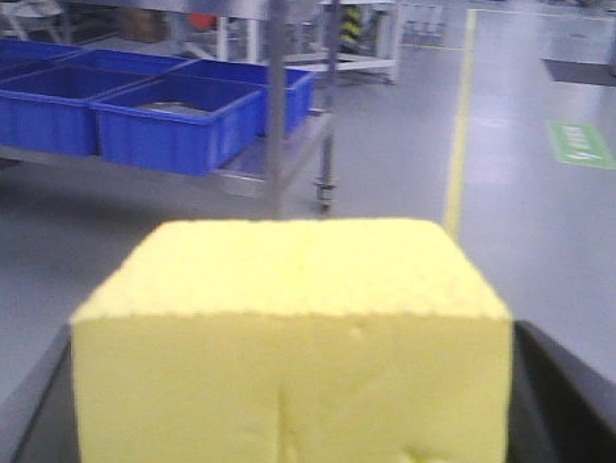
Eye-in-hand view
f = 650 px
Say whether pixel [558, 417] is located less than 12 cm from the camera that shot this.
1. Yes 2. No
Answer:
1.
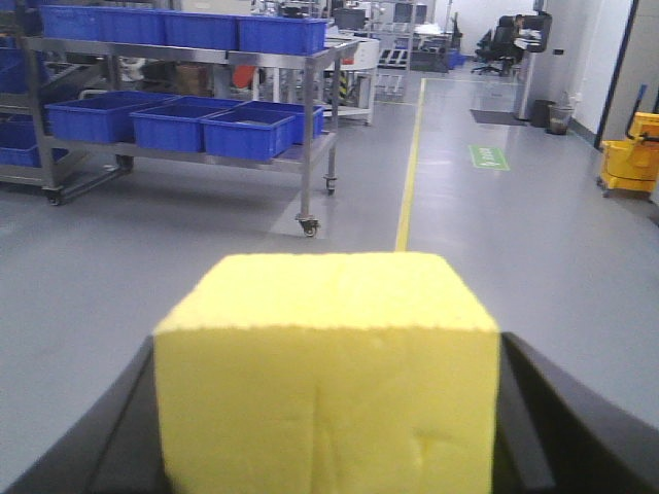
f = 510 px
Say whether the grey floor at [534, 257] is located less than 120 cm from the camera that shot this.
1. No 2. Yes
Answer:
1.
